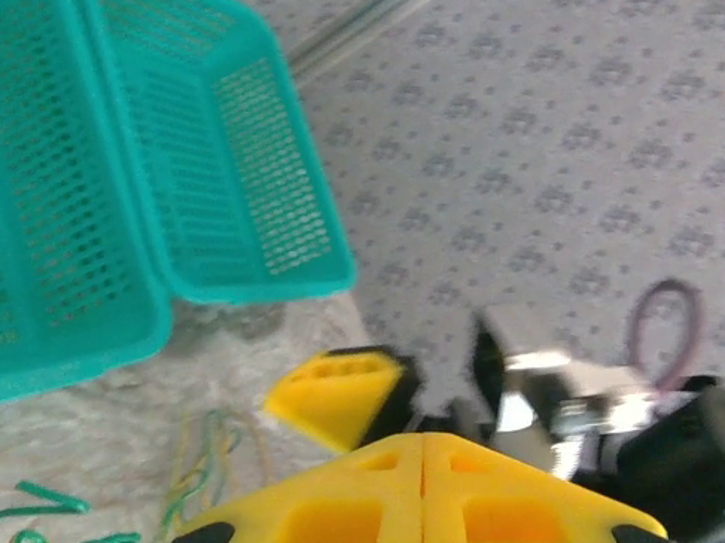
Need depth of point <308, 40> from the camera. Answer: Close to 87.7 centimetres.
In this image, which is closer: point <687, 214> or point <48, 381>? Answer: It looks like point <48, 381> is nearer.
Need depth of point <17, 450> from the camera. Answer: The depth is 41.8 centimetres.
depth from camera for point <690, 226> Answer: The depth is 66.0 centimetres.
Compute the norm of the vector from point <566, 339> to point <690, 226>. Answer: They're about 20.7 centimetres apart.
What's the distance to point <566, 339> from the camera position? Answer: 74.7 centimetres, roughly.
